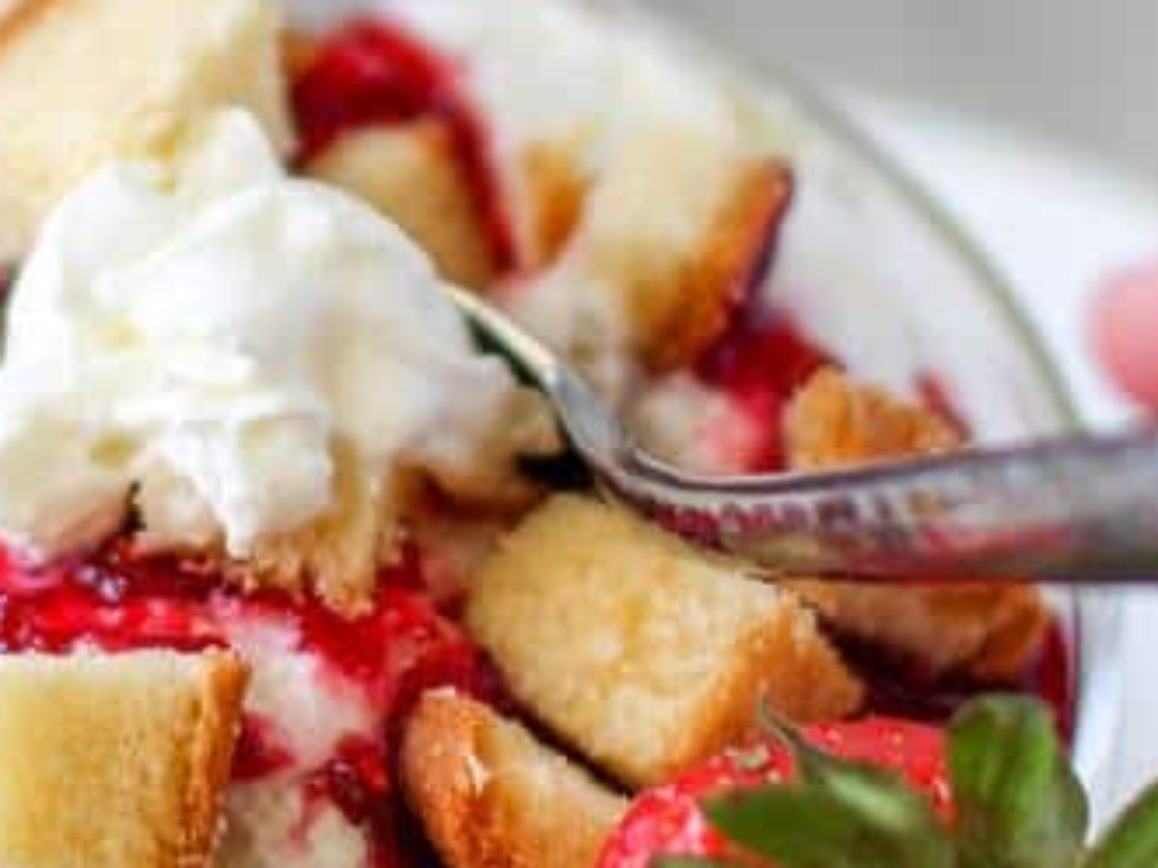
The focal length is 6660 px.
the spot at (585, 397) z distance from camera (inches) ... 15.1
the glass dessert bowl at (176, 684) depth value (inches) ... 14.3
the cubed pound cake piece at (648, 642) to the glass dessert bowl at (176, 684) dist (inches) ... 1.0
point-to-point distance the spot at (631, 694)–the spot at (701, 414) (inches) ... 1.1
